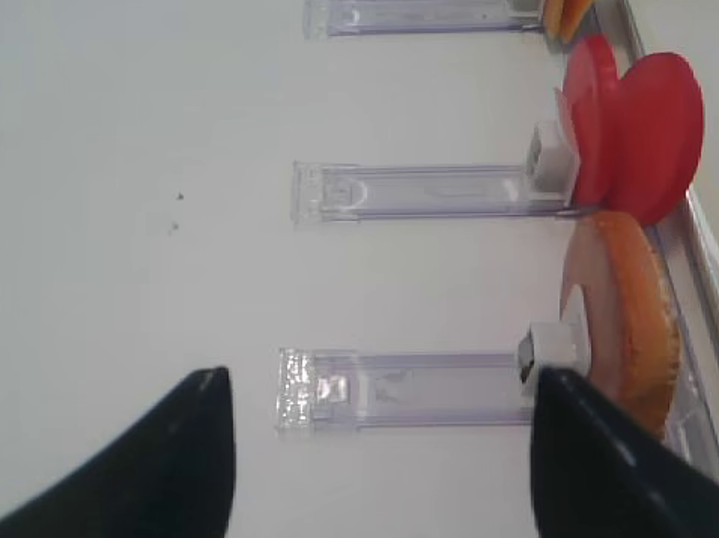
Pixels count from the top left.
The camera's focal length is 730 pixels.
How far ahead, along the approach direction, is the tomato slice @ 591,65 from the gripper fingers (m)? A rough figure will do. Format: JSON
Answer: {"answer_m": 0.24}
What's the range from the camera to the wider slice @ 611,259 (m)? A rough figure will do. Format: JSON
Answer: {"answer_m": 0.26}
Gripper-to-tomato slice @ 591,65 alignment offset, please. Report lengths in m. A rough figure will do. Format: JSON Count right and down as positive.
Answer: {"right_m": 0.10, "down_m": -0.01}
